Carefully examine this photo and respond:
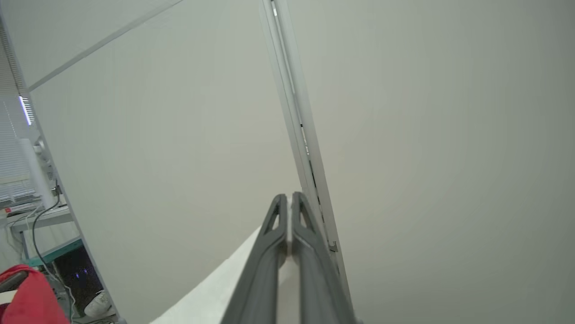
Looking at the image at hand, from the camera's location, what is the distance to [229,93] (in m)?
0.320

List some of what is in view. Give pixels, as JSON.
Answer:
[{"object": "desk", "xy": [41, 216]}, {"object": "pale shoe", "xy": [96, 306]}, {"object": "white sleeve", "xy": [210, 297]}]

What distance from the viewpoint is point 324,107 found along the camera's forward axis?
0.284m

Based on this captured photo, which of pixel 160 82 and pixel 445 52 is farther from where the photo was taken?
pixel 160 82

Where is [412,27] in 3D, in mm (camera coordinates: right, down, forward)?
(146, -154, 248)

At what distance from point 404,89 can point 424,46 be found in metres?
0.049

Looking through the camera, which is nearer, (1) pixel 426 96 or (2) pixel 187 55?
(1) pixel 426 96

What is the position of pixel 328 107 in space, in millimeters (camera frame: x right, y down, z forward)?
(53, -68, 281)

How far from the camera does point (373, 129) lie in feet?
0.887

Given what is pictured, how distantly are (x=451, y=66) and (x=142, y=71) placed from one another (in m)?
0.433

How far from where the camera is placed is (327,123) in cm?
28.7

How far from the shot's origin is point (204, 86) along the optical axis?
339mm

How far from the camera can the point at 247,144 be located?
0.324 meters

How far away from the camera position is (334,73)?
0.910 ft

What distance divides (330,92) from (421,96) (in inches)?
4.09

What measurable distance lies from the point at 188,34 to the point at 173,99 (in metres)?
0.112

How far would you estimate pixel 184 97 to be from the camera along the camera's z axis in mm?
335
